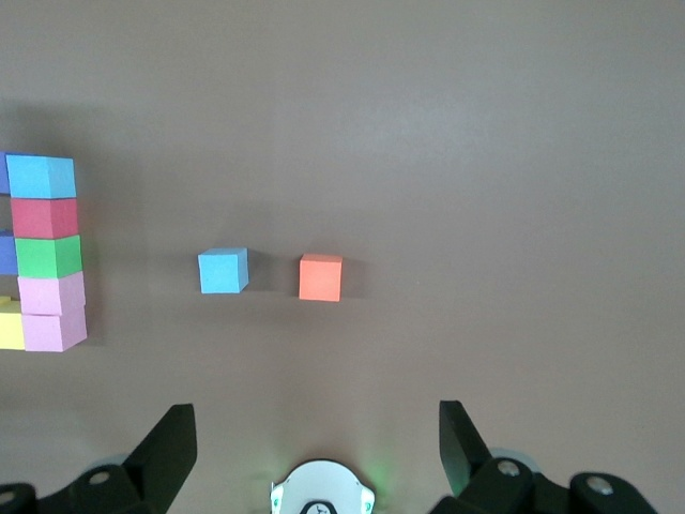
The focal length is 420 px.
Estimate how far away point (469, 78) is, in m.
0.619
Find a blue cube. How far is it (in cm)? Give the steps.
Location: (8, 251)
Edges: (9, 230), (9, 274)
Size in pixels = 274 - 230 = 44 px
Physical size: about 6.9 cm
Distance = focal length * physical size / size in pixels = 420 * 6.9 / 44 = 65.9 cm
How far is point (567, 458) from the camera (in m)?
0.739
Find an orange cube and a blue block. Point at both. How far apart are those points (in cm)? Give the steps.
Orange cube: at (319, 270), depth: about 61.9 cm
Blue block: at (222, 265), depth: about 61.5 cm
Difference across the image: about 14.5 cm
Depth difference = 61.9 - 61.5 = 0.4 cm
Straight-line distance = sqrt(difference across the image^2 + depth difference^2) = sqrt(14.5^2 + 0.4^2) = 14.5 cm
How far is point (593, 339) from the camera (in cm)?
69.4
